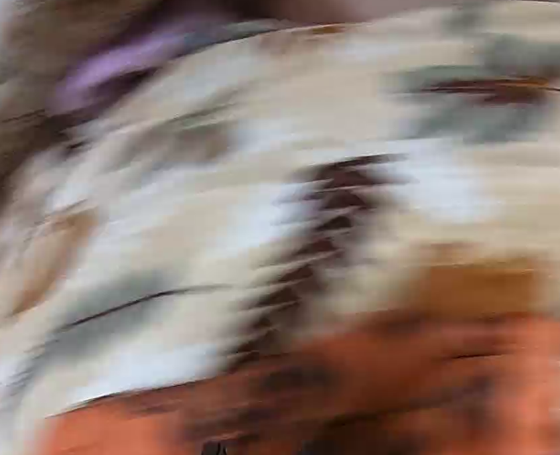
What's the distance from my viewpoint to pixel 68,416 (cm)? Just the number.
17.8
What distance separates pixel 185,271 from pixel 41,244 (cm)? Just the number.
22.3
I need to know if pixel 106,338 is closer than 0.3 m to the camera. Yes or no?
yes
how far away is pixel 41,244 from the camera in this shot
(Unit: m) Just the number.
0.382
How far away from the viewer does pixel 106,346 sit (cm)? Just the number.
25.2
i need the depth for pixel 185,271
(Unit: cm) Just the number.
26.2
